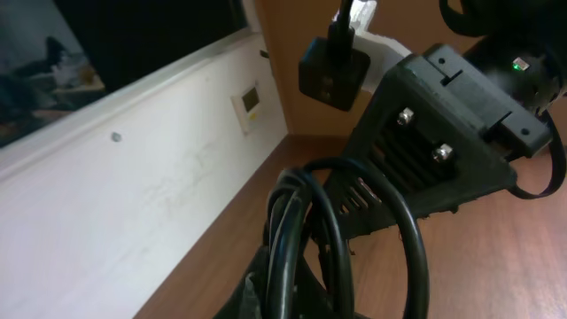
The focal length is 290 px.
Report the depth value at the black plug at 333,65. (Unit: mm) approx. 181 mm
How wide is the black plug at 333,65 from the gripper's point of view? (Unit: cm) approx. 4 cm
